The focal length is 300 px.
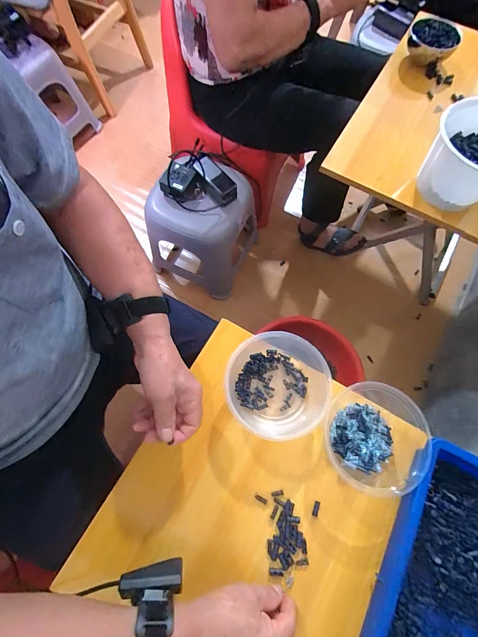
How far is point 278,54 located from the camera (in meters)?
0.620

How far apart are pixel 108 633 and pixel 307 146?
100.0cm

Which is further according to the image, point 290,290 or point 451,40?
point 290,290

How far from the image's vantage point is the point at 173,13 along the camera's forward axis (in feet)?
2.498

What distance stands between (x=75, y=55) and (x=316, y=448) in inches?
63.12

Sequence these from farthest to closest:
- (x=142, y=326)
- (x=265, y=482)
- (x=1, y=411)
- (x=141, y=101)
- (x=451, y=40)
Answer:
(x=141, y=101), (x=451, y=40), (x=265, y=482), (x=142, y=326), (x=1, y=411)

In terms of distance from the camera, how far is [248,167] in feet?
3.283

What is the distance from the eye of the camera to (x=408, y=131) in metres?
0.697

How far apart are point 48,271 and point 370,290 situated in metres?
1.059

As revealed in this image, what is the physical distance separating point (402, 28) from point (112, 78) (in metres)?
1.259

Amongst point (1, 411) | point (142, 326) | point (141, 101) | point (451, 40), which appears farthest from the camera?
point (141, 101)

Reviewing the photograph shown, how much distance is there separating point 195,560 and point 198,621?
3.48 inches

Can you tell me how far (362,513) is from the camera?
0.416 metres

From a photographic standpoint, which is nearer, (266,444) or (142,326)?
(142,326)

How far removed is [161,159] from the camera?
1.404 meters

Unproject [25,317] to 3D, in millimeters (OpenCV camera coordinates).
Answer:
(-200, -1, 286)

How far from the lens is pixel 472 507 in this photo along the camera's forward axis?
40.3 cm

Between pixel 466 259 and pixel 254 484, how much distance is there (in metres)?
1.154

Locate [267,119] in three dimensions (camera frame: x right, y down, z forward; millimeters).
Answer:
(76, -529, 807)

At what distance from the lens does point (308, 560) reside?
1.293ft

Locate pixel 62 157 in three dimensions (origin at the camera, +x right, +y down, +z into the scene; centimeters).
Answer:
(-17.9, -16.3, 30.8)

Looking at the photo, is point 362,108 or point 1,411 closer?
point 1,411

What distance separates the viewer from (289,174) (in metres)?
1.324
